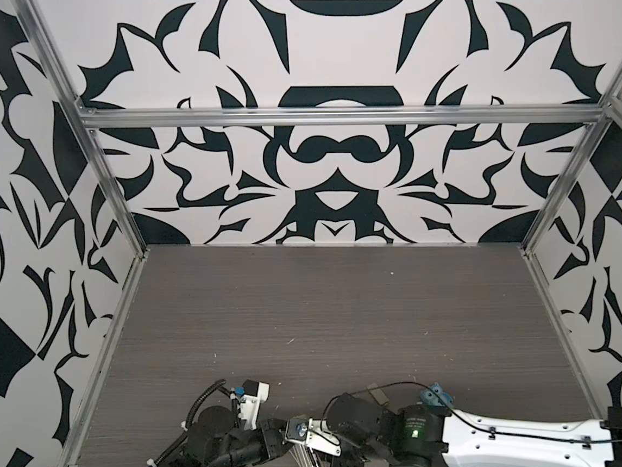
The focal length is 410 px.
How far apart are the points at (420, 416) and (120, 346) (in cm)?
82.8
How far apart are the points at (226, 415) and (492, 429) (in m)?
0.393
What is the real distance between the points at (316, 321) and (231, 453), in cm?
44.0
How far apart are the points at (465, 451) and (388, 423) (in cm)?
11.1
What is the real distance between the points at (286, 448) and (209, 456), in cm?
14.5
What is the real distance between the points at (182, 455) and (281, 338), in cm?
41.7
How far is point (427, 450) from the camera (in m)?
0.517
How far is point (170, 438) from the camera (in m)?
0.650
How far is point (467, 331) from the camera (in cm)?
104.6
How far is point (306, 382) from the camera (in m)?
0.958
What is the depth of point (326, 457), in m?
0.663
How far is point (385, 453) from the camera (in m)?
0.559
